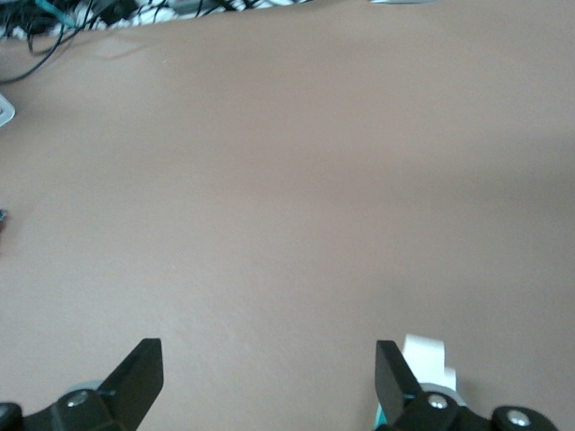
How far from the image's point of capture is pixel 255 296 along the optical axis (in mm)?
313

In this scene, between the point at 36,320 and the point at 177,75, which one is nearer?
the point at 36,320

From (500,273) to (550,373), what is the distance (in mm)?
73

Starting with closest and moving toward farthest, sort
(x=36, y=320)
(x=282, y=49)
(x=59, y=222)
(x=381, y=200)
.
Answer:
(x=381, y=200) → (x=36, y=320) → (x=59, y=222) → (x=282, y=49)

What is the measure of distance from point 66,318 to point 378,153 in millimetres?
350

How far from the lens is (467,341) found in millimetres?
251

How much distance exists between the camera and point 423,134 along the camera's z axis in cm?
36.6

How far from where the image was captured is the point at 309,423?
0.248 m

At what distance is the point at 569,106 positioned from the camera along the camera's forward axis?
13.39 inches

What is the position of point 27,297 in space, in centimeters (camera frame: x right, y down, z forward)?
(-27.4, 8.6, 38.0)

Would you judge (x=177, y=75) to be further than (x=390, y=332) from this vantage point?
Yes

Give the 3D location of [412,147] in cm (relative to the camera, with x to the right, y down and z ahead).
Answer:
(12.5, -6.7, 36.1)

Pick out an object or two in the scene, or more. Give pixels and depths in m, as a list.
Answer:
- load switch (425,356): 0.235 m

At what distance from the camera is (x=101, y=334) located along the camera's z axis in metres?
0.331

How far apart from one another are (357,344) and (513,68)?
33.7 centimetres

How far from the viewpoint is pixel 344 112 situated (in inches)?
16.28

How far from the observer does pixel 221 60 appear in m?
0.545

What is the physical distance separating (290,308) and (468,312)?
13.6 cm
